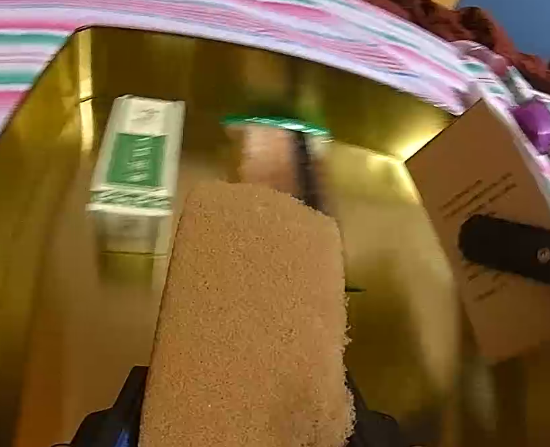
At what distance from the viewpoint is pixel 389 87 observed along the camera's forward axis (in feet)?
0.710

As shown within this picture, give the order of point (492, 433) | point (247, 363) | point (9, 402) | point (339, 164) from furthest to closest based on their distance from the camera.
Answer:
point (339, 164) → point (492, 433) → point (9, 402) → point (247, 363)

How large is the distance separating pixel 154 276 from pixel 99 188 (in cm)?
4.4

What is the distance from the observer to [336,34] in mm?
332

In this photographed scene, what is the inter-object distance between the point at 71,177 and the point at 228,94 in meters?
0.094

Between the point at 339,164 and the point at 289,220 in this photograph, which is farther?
the point at 339,164

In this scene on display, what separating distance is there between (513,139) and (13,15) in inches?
12.87

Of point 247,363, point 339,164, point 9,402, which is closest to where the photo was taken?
point 247,363

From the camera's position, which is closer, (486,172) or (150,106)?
(486,172)

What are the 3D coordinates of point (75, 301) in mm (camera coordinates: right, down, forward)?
(-79, 30, 150)

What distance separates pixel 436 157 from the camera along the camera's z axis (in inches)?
6.12

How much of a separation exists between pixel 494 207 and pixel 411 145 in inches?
4.61

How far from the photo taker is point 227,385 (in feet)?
0.296

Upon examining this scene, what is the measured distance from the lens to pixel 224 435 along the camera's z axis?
3.31 inches

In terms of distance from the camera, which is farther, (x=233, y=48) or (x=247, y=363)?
(x=233, y=48)

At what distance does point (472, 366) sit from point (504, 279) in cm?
8.3

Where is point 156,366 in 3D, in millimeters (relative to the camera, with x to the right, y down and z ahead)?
(-28, 34, 91)

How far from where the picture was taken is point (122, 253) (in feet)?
0.550

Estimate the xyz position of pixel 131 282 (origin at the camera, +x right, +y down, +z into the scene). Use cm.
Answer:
(-5.9, 2.4, 16.2)

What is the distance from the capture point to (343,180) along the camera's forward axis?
231mm

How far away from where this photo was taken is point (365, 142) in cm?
24.7

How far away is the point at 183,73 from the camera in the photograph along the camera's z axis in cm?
20.6

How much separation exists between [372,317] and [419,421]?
0.055 meters
